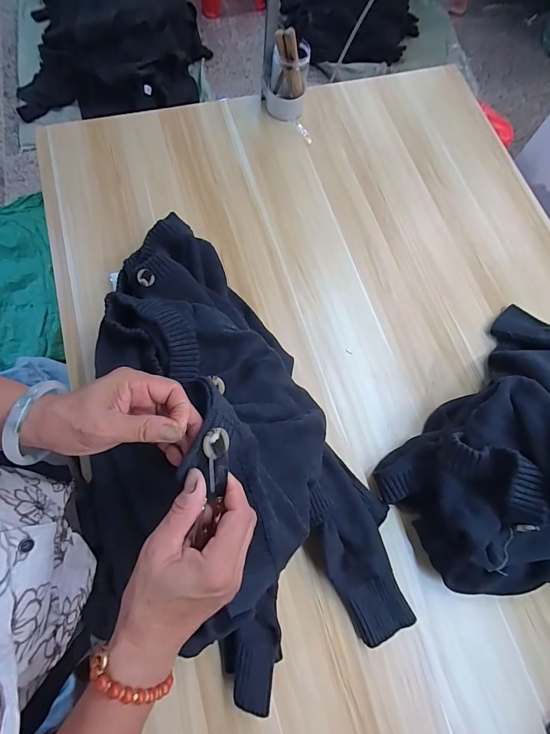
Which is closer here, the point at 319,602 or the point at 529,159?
the point at 319,602

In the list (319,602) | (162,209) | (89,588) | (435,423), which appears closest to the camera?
(89,588)

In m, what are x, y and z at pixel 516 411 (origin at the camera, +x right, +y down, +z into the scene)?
(0.329, 0.059, 0.485)

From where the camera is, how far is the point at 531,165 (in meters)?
1.38

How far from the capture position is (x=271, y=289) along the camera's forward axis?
0.66m

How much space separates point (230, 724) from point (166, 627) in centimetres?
34.6

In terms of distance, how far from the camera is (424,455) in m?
0.53

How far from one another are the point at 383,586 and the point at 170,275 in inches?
21.90

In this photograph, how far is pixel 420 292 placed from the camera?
2.276ft

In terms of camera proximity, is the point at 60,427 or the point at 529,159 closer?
the point at 60,427

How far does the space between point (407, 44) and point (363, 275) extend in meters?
2.17

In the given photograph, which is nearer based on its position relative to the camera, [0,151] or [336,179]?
[336,179]

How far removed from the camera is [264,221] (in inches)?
27.49

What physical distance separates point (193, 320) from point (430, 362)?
425mm

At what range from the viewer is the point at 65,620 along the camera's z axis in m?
0.36

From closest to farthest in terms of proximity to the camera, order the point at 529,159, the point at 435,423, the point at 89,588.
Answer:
the point at 89,588 < the point at 435,423 < the point at 529,159

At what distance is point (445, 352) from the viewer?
643 millimetres

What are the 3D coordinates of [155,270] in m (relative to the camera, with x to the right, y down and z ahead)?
(-0.186, -0.150, 0.521)

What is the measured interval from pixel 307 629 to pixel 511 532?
0.30m

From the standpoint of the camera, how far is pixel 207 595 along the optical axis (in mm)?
242

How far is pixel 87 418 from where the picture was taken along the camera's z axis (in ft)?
0.84

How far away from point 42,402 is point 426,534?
0.52m

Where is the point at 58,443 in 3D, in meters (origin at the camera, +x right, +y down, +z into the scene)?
(-0.165, 0.058, 0.257)
